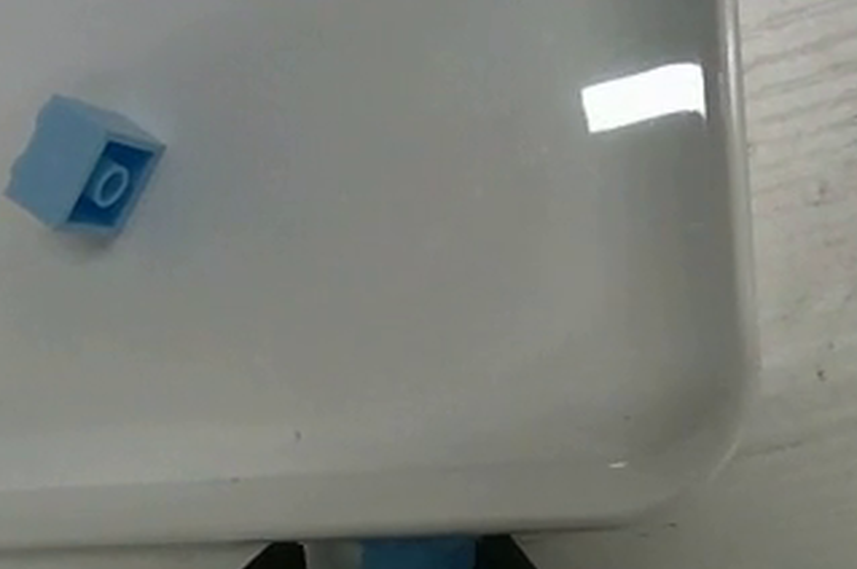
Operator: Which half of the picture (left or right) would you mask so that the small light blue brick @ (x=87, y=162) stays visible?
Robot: Right.
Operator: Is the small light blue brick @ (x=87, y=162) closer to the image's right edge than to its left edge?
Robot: No.
